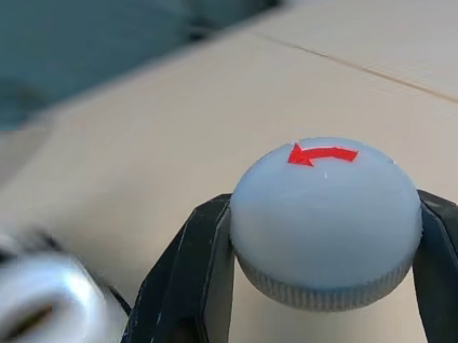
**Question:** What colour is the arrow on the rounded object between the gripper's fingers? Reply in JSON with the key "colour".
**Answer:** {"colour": "red"}

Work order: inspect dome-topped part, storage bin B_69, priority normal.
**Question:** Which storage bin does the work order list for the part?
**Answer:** B_69

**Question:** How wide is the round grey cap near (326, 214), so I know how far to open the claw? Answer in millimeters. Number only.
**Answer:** 50

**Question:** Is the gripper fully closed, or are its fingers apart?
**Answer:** Fingers apart, around an object

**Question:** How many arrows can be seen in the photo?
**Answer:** One

